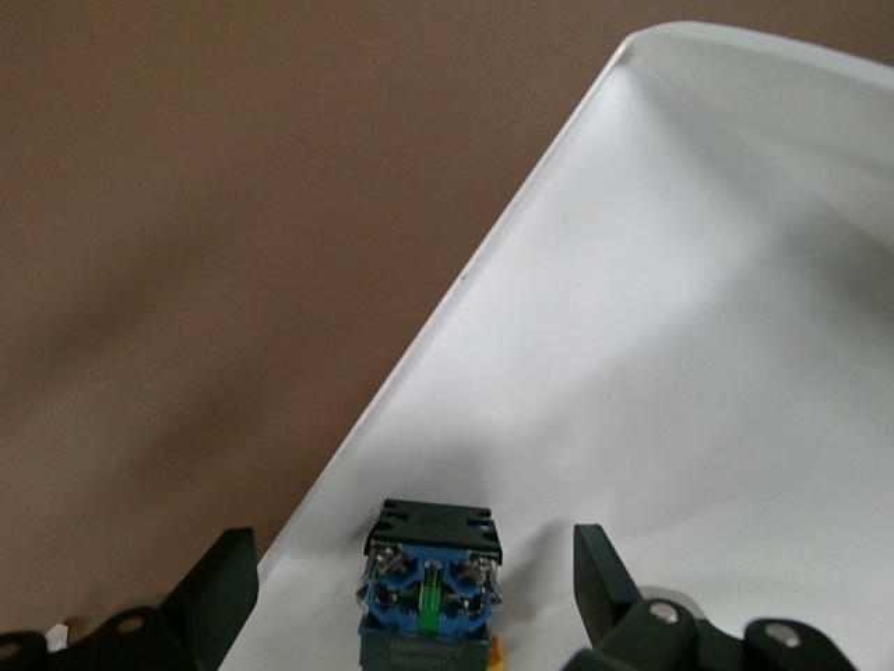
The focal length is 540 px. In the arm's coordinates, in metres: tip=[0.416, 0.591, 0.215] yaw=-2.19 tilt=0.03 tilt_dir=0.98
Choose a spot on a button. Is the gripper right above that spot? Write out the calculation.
Button: at (429, 587)
Spot straight below the gripper: (414, 534)
Error right in the image ≈ 0.005 m
Error up in the image ≈ -0.005 m
Image right, in the arm's axes = (cos(yaw), sin(yaw)) = (cos(-2.19), sin(-2.19)) = (-0.580, -0.814)
Image up, in the arm's axes = (-sin(yaw), cos(yaw)) = (0.814, -0.580)
Move = error right × image right + error up × image up = 0.005 × (-0.580, -0.814) + (-0.005) × (0.814, -0.580) = (-0.007, -0.001) m
Goal = tip + move = (0.416, 0.591) + (-0.007, -0.001) = (0.409, 0.590) m
Length of the move = √((-0.007)² + (-0.001)²) = 0.007 m
Lined up (within 0.02 m)? 0.007 < 0.02, so yes
